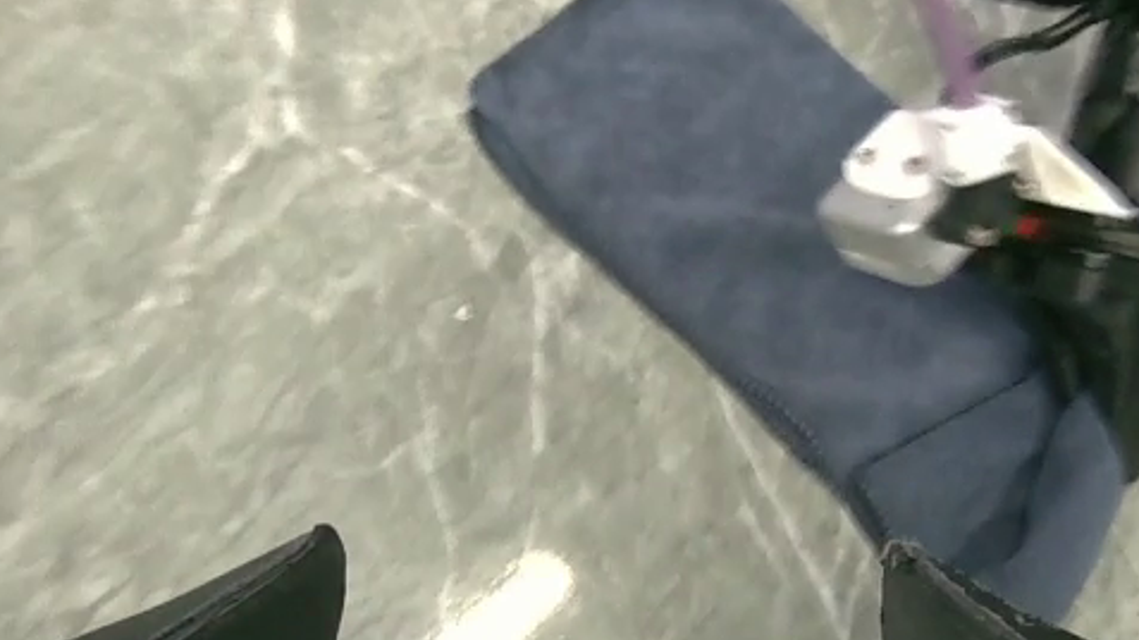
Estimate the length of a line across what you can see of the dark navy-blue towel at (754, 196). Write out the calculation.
True size ≈ 31.7 cm
Edges: (564, 10), (1103, 538)
Apparent size = √((1103 − 564)² + (538 − 10)²) = 755 px
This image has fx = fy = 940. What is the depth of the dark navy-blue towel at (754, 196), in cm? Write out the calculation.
Depth = focal length × true size / apparent size = 940 × 31.7 / 755 = 39.5 cm
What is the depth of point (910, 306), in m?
0.40
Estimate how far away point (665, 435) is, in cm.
38.3
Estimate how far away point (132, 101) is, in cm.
40.4
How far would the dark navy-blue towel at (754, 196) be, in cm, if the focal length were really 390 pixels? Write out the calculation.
Depth = focal length × true size / apparent size = 390 × 31.7 / 755 = 16.4 cm
